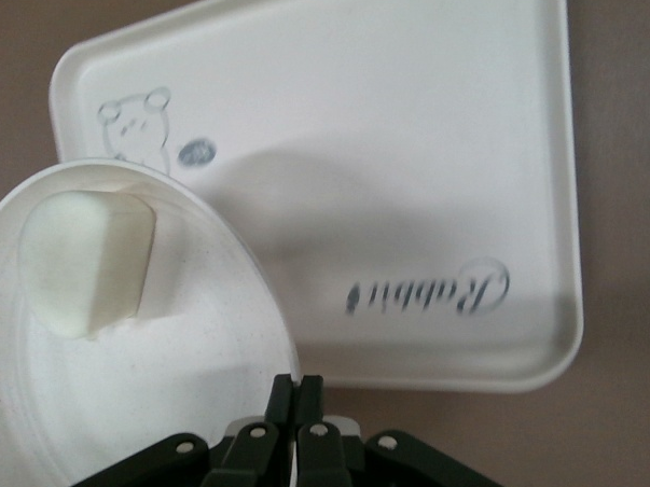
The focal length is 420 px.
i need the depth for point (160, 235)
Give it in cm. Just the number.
22.0

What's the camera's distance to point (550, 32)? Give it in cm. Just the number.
18.7

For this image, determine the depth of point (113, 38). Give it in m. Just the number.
0.265

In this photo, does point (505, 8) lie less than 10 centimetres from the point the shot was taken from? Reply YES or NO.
NO

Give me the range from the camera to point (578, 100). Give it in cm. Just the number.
19.0

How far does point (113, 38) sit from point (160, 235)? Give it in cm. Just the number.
14.3

